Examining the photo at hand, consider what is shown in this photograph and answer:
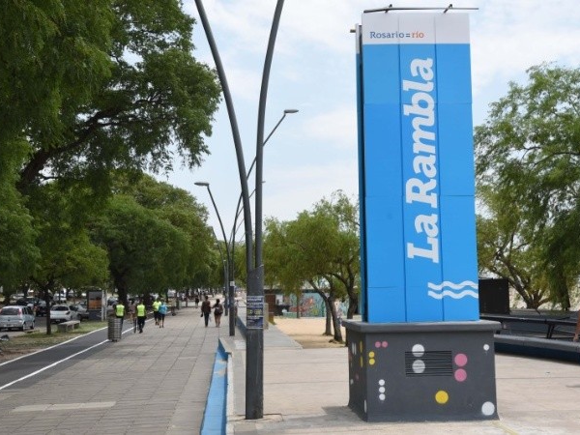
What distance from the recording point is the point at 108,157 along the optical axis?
30449 mm

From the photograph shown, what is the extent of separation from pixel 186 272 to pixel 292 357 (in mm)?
57364

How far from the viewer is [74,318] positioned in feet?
204

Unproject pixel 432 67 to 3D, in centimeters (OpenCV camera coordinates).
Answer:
(184, -194, 1039)

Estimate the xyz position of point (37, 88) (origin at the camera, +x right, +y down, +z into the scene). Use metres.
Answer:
(-3.51, -1.79, 11.31)

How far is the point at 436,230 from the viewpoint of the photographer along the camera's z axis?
10234 millimetres

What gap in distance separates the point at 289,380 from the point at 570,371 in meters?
5.39

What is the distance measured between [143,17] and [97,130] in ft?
15.8

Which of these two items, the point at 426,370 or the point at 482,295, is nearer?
the point at 426,370

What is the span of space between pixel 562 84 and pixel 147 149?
15.4 m

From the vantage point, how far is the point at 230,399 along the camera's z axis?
1295cm

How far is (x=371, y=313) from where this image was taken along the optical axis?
10.2 m

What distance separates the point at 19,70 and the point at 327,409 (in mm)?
6286

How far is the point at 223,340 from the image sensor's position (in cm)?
3105

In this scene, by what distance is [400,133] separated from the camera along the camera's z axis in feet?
34.0

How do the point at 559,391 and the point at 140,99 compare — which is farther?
the point at 140,99

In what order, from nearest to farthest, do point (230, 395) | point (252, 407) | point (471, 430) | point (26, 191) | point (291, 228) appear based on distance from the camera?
point (471, 430) < point (252, 407) < point (230, 395) < point (26, 191) < point (291, 228)

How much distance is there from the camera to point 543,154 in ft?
92.7

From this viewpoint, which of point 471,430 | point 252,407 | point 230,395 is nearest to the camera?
point 471,430

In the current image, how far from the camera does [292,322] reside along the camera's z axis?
2715 inches

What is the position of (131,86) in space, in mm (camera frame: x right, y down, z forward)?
(-5621, -4661, 28885)

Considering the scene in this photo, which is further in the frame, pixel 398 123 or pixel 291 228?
pixel 291 228

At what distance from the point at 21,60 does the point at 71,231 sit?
76.5 ft
